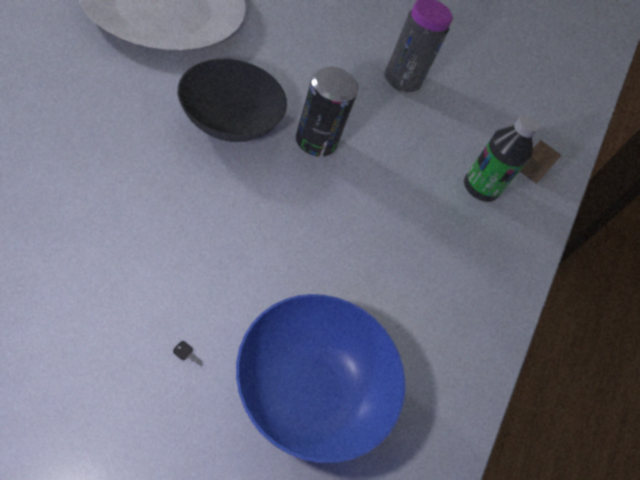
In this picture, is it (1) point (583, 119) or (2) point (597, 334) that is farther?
(2) point (597, 334)

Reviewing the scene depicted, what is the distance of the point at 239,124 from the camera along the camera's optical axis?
84.9cm

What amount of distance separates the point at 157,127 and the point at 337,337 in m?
0.399

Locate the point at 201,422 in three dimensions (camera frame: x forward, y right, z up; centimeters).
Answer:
(60.8, -12.6, -19.5)

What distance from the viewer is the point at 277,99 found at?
851mm

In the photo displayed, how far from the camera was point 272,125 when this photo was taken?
827 millimetres

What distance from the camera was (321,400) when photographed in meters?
0.647

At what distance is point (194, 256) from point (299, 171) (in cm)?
21.1

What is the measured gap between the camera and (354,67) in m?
0.990

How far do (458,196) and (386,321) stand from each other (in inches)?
10.32

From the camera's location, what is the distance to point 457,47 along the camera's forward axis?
3.595 ft

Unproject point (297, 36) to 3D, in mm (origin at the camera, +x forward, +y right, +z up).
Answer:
(1000, -40, 357)

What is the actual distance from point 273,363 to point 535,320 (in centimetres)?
37.5

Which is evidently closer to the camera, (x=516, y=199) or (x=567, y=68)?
(x=516, y=199)

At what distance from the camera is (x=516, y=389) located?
171.3cm

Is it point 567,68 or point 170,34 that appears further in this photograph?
point 567,68

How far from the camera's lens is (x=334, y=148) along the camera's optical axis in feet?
2.793
